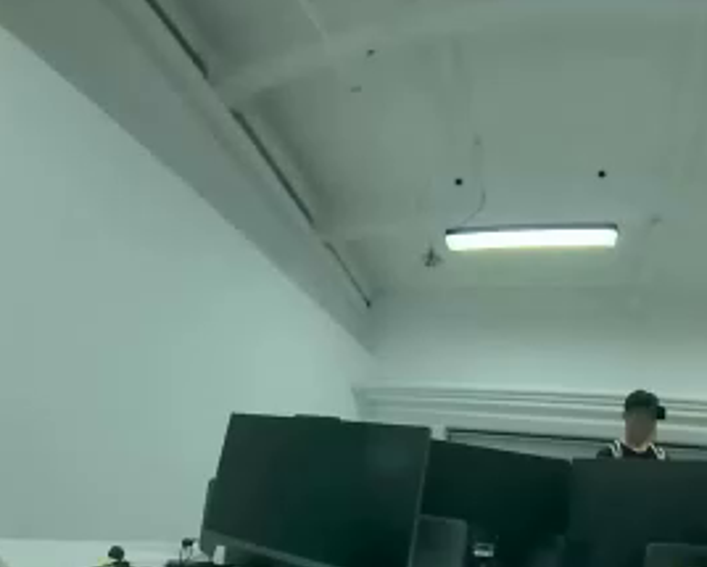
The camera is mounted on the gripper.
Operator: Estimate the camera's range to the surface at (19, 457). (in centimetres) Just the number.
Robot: 121.7
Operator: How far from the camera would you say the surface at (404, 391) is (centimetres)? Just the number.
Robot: 376.9
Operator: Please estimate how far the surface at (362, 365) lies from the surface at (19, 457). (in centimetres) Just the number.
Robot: 335.0
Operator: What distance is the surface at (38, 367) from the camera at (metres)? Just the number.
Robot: 1.401
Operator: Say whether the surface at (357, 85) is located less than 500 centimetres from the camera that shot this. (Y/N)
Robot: Y
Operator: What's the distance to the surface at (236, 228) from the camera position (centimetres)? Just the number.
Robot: 280.4
